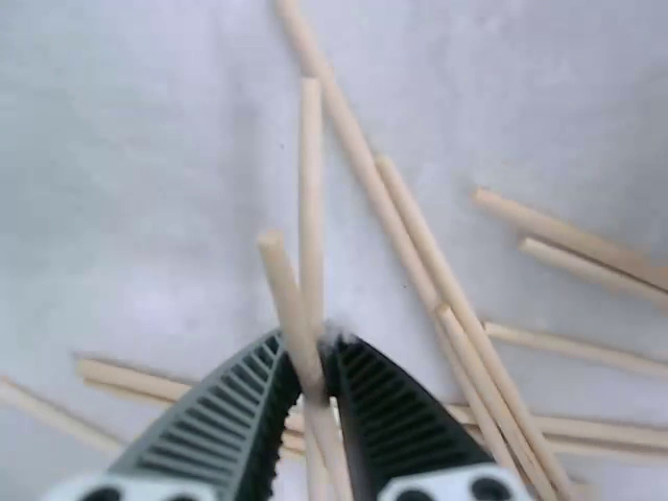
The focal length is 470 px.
Operator: How far does the spot at pixel (x=105, y=436) lie from the point of view of this shot?
Robot: 17.7 cm
Operator: So how far away from us is the spot at pixel (x=311, y=139) in this picture?
Robot: 12.2 cm
Operator: Estimate how far from the lens the spot at pixel (x=649, y=121) is.
Robot: 11.8 cm
Operator: For the spot at pixel (x=528, y=339) and the spot at pixel (x=403, y=477), which is farther from the camera?
Robot: The spot at pixel (x=528, y=339)
Operator: From where this photo was taken, how far away is the spot at pixel (x=104, y=267)?
Robot: 14.2 cm
Operator: how far away is the spot at pixel (x=403, y=477) from the spot at pixel (x=311, y=139)
Robot: 8.0 cm
